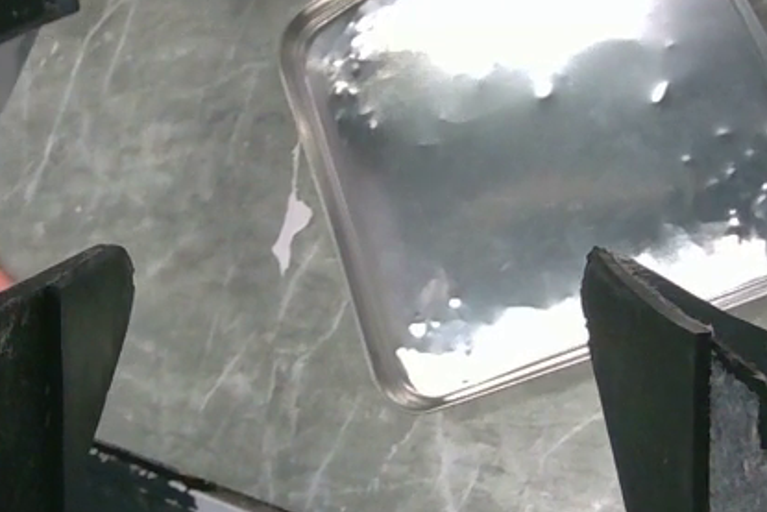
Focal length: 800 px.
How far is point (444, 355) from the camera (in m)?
0.322
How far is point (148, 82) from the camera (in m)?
0.431
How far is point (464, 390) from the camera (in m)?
0.315
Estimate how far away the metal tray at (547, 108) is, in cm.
32.3
